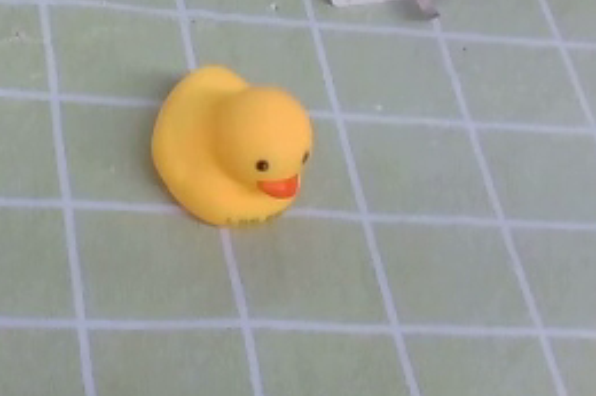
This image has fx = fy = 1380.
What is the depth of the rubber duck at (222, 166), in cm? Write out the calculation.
Real size ~ 4.3 cm
Opposite edges: (202, 220), (254, 86)
Apparent size = sqrt((254 - 202)**2 + (220 - 86)**2) = 144 px
Depth = focal length * real size / apparent size = 1380 * 4.3 / 144 = 41.2 cm
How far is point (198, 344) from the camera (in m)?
0.391
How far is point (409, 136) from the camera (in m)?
0.460
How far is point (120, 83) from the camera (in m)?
0.445
